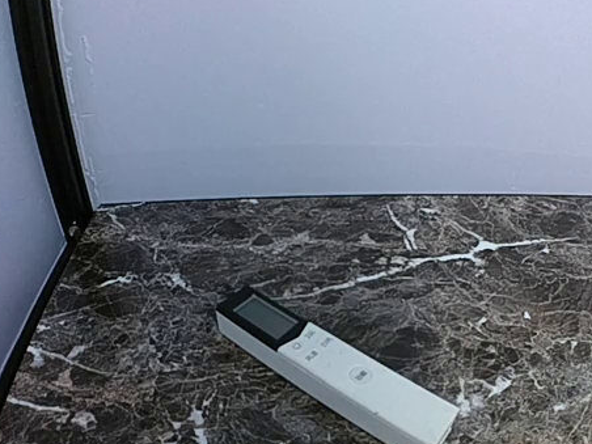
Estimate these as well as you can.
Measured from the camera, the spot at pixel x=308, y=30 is 371 mm away.
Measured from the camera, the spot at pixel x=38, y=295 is 362 mm away.
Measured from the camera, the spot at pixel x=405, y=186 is 460 mm away.
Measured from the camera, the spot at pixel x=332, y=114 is 415 mm away.
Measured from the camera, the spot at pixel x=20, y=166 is 352 mm away.
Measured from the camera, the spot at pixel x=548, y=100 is 409 mm away.
